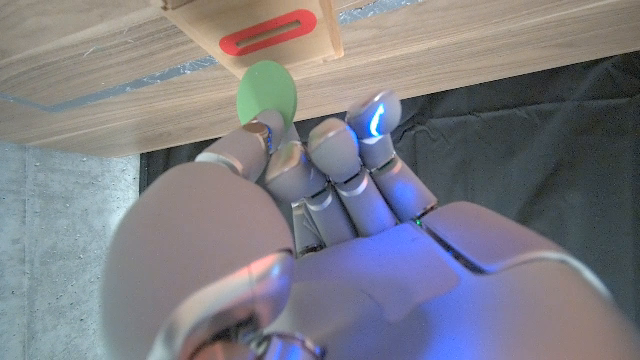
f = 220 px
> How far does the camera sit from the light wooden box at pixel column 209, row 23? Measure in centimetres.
Close to 12.9 centimetres.
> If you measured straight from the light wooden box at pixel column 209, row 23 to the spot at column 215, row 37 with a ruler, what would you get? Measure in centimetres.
That's roughly 1.1 centimetres.
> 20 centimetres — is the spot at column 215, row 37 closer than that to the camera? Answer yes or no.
Yes
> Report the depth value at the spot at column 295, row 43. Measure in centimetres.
Depth: 15.4 centimetres.
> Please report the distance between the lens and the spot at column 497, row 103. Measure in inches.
I'd say 18.5 inches.
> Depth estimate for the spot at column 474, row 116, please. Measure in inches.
18.8 inches or so.
